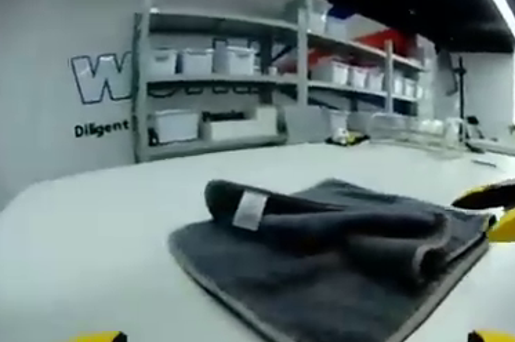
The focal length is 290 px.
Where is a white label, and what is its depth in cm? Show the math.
Position in the image: (249, 210)
Edges: (244, 227), (256, 192)
Size in the image = √((256 − 244)² + (227 − 192)²) = 37 px
Real size ≈ 4.8 cm
Depth = focal length × real size / size in the image = 290 × 4.8 / 37 = 37.6 cm
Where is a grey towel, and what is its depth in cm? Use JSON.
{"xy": [318, 272], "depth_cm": 28.2}
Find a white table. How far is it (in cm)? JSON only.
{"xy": [55, 266], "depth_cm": 27.2}
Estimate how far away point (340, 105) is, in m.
3.919
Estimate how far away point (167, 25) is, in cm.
207.9
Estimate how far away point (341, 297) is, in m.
0.244
